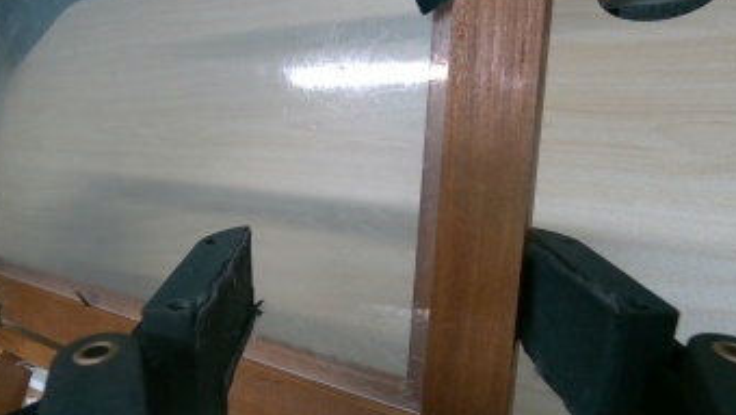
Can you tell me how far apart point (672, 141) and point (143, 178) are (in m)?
0.276

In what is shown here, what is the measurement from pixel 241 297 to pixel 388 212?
129 millimetres

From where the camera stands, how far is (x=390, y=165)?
0.743 feet

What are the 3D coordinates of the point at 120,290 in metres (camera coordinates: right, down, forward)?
(-0.132, 0.044, 0.242)

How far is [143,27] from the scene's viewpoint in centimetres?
40.4

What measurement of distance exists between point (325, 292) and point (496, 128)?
0.429 ft

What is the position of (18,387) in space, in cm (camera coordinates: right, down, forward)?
(-14.2, 7.4, 17.9)

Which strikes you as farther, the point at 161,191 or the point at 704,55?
the point at 161,191

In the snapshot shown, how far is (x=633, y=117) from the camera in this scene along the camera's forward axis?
0.197 m

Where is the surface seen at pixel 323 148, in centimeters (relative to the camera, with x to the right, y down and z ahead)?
(-2.4, -3.1, 24.8)

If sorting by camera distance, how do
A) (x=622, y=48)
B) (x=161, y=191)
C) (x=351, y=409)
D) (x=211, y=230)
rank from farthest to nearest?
(x=161, y=191)
(x=211, y=230)
(x=622, y=48)
(x=351, y=409)

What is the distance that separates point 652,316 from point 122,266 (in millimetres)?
256

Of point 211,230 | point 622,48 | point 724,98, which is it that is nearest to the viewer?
point 724,98

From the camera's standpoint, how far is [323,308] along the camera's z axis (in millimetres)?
197

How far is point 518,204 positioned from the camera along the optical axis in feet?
0.283

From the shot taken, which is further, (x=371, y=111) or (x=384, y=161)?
(x=371, y=111)

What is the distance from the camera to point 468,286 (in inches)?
3.53

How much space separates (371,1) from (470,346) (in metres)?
0.266

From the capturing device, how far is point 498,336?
8.7cm

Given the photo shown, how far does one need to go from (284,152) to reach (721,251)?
0.193 meters

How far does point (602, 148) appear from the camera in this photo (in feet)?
0.636

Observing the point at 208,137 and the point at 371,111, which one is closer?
the point at 371,111

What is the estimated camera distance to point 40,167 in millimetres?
343
